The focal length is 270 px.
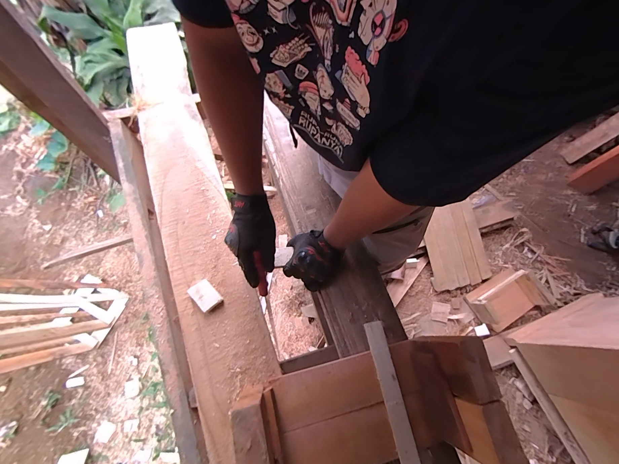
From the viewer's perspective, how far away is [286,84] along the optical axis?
0.335m

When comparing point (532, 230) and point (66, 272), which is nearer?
point (532, 230)

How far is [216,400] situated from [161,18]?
160.7cm

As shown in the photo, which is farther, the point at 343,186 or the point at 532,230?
the point at 532,230

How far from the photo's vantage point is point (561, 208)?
137.5cm

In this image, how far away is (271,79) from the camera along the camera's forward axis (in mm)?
333

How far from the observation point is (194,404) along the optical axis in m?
0.541

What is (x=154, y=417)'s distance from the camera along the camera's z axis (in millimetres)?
1581

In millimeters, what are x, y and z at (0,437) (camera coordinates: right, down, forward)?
(-1743, 1159, 1497)

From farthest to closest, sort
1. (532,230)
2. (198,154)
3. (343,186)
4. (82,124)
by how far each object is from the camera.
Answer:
(532,230) → (82,124) → (198,154) → (343,186)

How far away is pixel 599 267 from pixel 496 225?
23.32 inches

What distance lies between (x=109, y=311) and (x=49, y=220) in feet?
3.241

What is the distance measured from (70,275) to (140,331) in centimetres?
74.7

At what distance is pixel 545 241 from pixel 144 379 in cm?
241.3

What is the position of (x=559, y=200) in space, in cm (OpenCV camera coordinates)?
(127.2, -15.8, 135.1)

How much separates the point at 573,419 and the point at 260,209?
4.115 ft

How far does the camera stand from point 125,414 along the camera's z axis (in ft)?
5.322

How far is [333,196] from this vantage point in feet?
2.268

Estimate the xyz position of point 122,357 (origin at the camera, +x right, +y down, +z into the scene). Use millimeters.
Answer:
(-1231, 828, 1747)

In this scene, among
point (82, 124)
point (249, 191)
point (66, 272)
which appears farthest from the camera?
point (66, 272)

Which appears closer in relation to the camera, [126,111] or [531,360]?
[126,111]

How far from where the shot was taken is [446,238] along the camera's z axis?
3.997 feet

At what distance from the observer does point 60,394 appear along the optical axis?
1.647 meters
